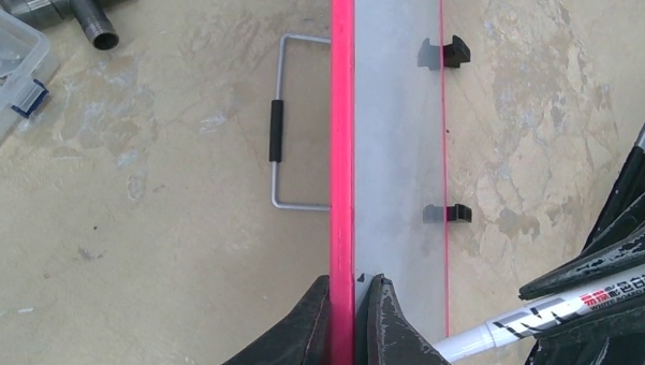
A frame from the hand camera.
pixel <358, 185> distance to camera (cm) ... 12
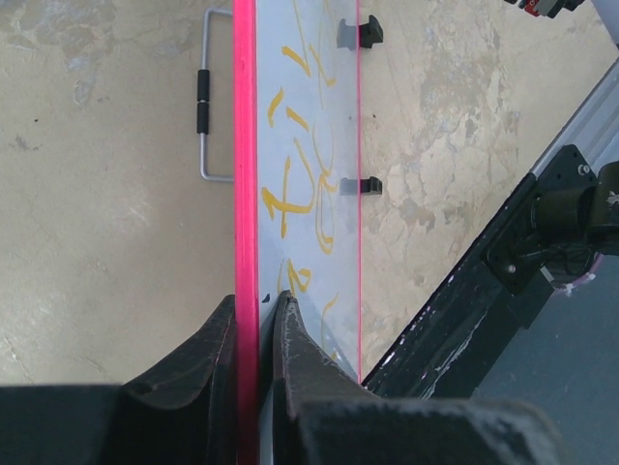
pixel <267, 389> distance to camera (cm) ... 12
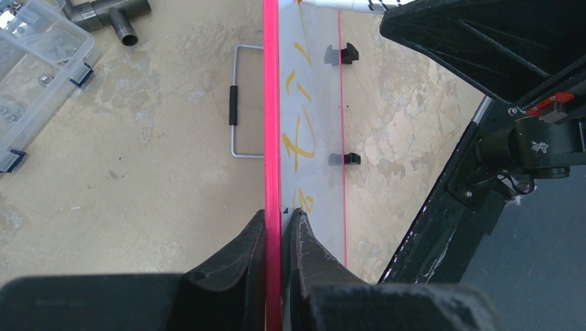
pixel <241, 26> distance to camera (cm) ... 40
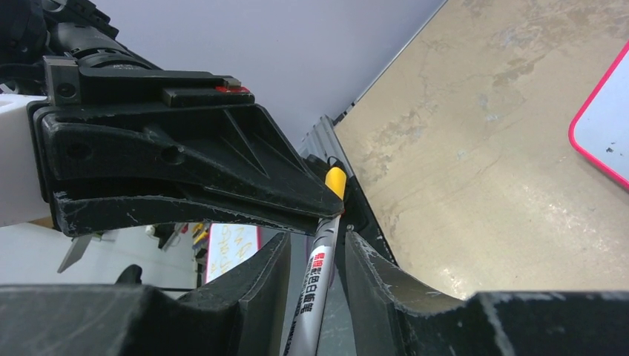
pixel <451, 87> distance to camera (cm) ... 57
